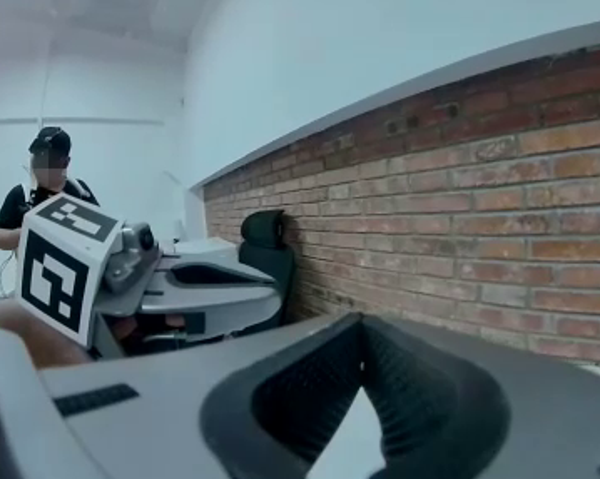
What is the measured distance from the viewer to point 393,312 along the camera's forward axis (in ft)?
2.426

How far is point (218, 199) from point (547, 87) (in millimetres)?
2029

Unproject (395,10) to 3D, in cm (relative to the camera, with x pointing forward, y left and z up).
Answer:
(38.9, -17.8, 50.4)

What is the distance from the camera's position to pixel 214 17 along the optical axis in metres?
1.408

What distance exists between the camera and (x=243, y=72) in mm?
1042

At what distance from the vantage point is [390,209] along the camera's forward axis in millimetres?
681

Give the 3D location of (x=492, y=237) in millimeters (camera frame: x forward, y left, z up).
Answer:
(453, -417, -11)

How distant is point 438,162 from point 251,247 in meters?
0.927

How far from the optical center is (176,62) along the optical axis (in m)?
2.154

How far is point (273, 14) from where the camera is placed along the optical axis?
78.8 cm

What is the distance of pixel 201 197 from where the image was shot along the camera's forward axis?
7.758 ft

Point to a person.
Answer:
(49,187)

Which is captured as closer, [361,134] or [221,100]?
[361,134]

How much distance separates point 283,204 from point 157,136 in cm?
177.5

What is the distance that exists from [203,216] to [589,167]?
255.1 cm

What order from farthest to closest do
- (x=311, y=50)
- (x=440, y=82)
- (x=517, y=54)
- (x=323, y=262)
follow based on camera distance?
(x=323, y=262) > (x=311, y=50) > (x=440, y=82) > (x=517, y=54)

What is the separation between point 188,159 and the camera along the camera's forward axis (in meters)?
2.087

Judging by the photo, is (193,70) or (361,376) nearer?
(361,376)
